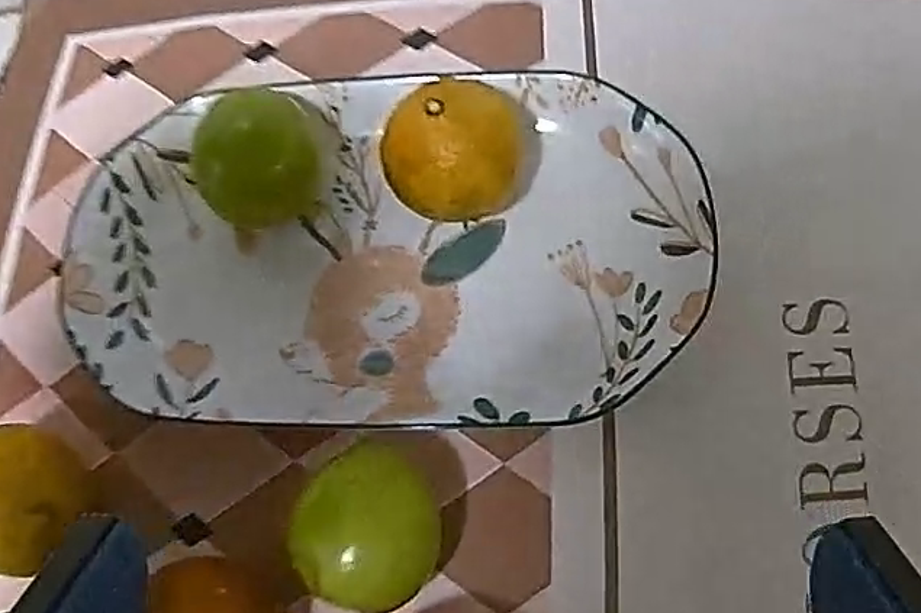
**Question:** Is it untrue that the green fruit at (258, 158) is not left of the yellow-orange fruit at (457, 147)?
**Answer:** Yes.

**Question:** If the image were rotated by two quarter turns, would the green fruit at (258, 158) sit on the left or right?
**Answer:** Right.

**Question:** Suppose the oval patterned plate at (599, 310) and a cup placed at the exact middle of the image trade positions. Which way does the cup travel, right or left?
**Answer:** Right.

